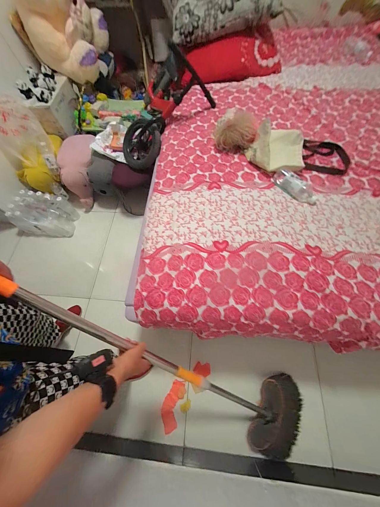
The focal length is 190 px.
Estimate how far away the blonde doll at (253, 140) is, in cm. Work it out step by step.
Edge pixels: (214, 129), (304, 163)
Physical size: about 40.3 cm
Size in pixels = sqrt((304 - 214)^2 + (163 - 129)^2) = 96 px
Depth = focal length * physical size / size in pixels = 190 * 40.3 / 96 = 79.8 cm
